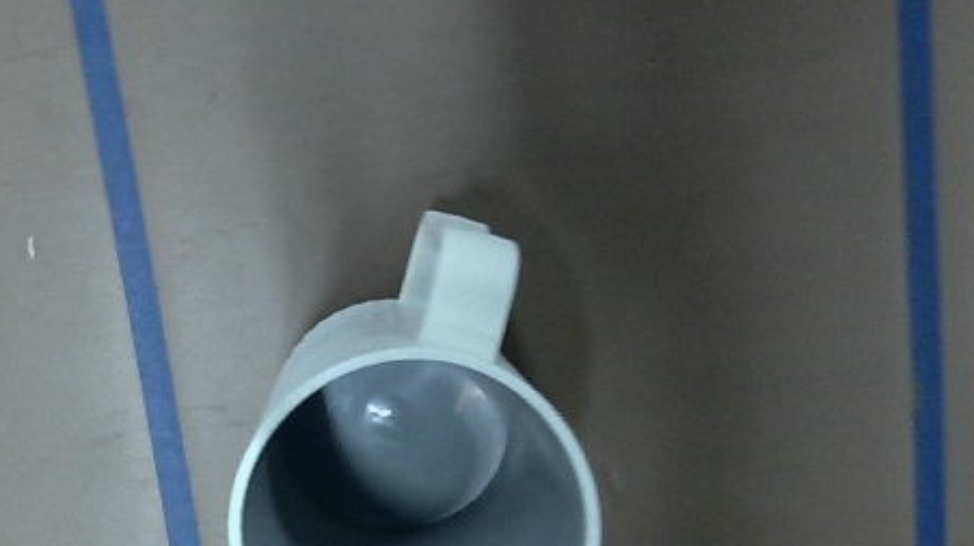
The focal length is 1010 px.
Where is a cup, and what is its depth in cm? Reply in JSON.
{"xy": [415, 540], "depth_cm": 31.4}
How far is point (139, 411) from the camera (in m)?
0.319
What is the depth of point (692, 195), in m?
0.302
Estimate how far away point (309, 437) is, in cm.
31.6
